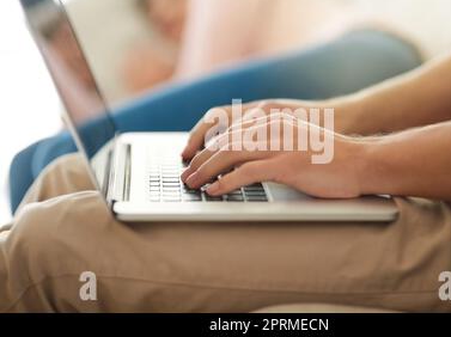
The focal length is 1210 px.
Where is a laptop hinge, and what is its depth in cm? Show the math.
Location: (119, 173)
Edges: (116, 201), (121, 142)
Size in the image = √((121 − 116)² + (201 − 142)²) = 59 px
Actual size ≈ 5.2 cm
Depth = focal length × actual size / size in the image = 1210 × 5.2 / 59 = 106.6 cm
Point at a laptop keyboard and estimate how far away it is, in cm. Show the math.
Location: (182, 192)
Edges: (147, 178), (267, 200)
Size in the image = √((267 − 147)² + (200 − 178)²) = 122 px
Actual size ≈ 10.6 cm
Depth = focal length × actual size / size in the image = 1210 × 10.6 / 122 = 105.1 cm
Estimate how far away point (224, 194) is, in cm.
102.2
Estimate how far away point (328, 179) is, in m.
1.015
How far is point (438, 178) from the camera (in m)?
1.012
